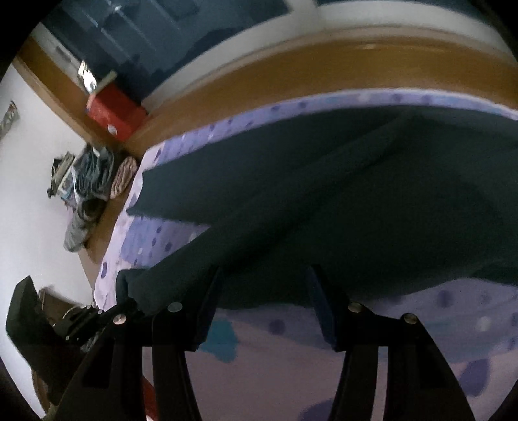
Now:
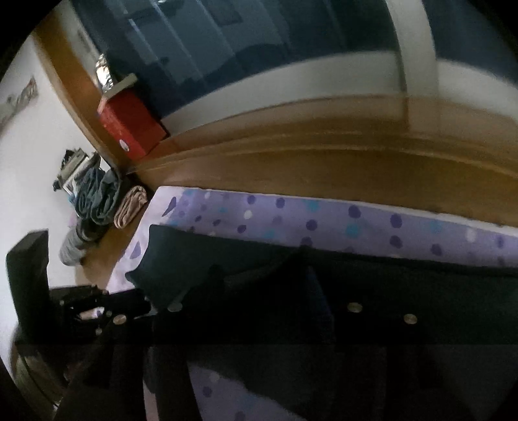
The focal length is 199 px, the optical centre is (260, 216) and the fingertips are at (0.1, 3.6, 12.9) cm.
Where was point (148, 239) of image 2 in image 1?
[142, 184]
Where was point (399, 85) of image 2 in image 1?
[300, 30]
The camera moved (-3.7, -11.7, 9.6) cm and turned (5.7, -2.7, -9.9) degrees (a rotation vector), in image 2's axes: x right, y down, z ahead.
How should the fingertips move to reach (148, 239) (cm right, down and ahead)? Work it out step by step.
In image 1: (142, 184)
Lens distortion: too large to triangulate
Estimated depth ≈ 30.5 cm
Right of the camera ≈ -19.4 cm
Down from the camera ≈ 4.0 cm
Offset = (right, down, depth) - fingertips = (-19.4, 4.0, 30.5) - (0.1, 3.6, 12.9) = (-19.5, 0.4, 17.6) cm
Between the fingers? no
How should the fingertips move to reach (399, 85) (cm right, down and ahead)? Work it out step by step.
In image 1: (300, 30)
Lens distortion: too large to triangulate
Estimated depth ≈ 14.6 cm
Right of the camera ≈ 15.7 cm
Down from the camera ≈ -14.7 cm
Offset = (right, down, depth) - fingertips = (15.7, -14.7, 14.6) - (0.1, 3.6, 12.9) = (15.6, -18.3, 1.7) cm
Between the fingers? no
